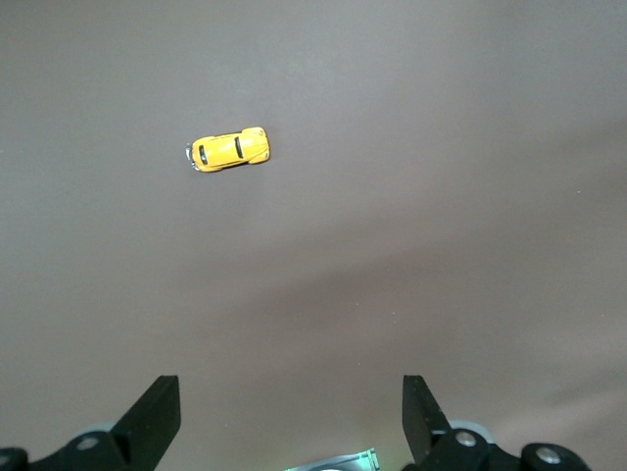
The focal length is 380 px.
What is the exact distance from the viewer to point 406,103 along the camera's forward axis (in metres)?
0.541

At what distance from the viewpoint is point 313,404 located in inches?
25.47

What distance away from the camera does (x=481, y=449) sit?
0.099m

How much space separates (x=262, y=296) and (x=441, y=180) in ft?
1.075

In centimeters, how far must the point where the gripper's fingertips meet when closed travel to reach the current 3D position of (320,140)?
43.5

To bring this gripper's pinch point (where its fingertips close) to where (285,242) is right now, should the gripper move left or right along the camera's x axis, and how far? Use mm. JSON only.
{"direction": "left", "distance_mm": 37}

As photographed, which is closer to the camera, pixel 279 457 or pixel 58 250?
pixel 58 250

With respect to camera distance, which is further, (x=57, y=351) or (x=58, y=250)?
(x=57, y=351)

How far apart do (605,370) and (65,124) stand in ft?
3.126

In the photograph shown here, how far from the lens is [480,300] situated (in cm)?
61.8

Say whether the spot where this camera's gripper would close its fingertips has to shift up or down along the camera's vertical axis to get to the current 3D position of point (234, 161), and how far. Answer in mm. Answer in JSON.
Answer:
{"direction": "up", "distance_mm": 171}

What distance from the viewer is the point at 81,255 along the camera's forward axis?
1.860 ft

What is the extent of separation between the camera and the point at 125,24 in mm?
498

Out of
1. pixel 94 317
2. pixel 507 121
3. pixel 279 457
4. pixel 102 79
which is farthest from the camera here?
pixel 279 457

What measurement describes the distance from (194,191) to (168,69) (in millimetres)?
169

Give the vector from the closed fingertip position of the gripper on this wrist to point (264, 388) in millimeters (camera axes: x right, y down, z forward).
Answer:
(-78, 186, 470)

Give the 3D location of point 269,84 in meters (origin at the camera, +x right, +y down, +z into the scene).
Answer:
(-0.065, -0.215, 0.526)

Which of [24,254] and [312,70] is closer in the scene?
[312,70]

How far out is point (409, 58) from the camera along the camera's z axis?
0.527 meters

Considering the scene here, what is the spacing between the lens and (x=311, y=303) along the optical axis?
1.981 feet

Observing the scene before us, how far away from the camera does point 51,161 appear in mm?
533

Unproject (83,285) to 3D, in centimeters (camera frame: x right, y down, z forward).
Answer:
(-35.7, 6.9, 57.8)

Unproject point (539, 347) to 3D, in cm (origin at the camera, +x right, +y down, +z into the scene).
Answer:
(38.1, 18.5, 64.4)

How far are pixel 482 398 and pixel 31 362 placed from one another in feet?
2.471

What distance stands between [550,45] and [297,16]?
359 mm

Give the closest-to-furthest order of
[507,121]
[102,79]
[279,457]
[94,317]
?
1. [102,79]
2. [507,121]
3. [94,317]
4. [279,457]

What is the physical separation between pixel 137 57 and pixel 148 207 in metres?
0.204
